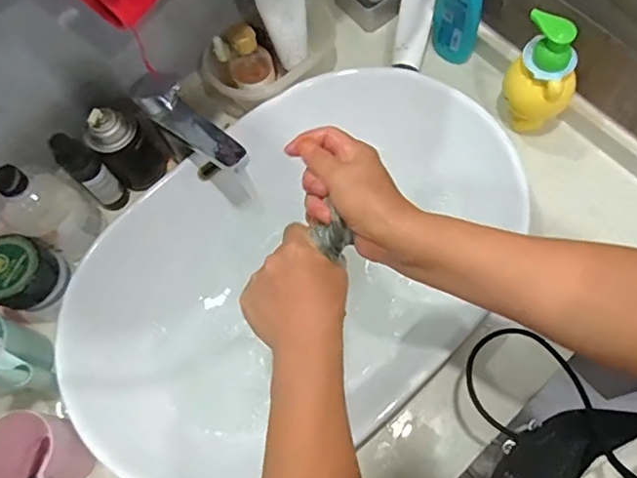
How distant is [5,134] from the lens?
66.1 centimetres

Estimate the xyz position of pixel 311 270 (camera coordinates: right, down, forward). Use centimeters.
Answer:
(-0.5, 2.5, 44.4)

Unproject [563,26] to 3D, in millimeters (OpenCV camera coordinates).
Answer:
(268, -232, 587)

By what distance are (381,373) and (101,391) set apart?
0.309m

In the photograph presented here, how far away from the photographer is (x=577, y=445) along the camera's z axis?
442mm

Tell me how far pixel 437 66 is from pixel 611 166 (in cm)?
27.7

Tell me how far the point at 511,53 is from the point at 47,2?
56.0cm

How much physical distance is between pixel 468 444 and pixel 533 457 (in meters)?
0.132

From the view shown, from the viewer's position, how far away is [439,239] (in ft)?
1.330

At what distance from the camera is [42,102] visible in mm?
661

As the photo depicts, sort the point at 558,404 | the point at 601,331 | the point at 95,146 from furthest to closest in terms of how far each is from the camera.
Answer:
the point at 95,146 → the point at 558,404 → the point at 601,331

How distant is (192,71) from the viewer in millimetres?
746

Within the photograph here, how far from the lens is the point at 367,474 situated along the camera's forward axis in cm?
58.5

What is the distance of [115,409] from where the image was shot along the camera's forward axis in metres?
0.622

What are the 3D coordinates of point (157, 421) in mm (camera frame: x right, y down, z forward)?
(-176, 201, 627)

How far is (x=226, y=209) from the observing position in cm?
73.9

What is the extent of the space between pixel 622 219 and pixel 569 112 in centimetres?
15.7

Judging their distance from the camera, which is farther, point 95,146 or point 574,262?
point 95,146

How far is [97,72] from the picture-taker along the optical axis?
663 millimetres

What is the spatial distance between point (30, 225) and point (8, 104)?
137mm

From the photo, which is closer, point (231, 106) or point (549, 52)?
point (549, 52)

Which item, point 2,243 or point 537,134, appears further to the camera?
point 537,134

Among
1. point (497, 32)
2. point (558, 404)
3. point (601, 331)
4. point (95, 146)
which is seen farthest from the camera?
point (497, 32)
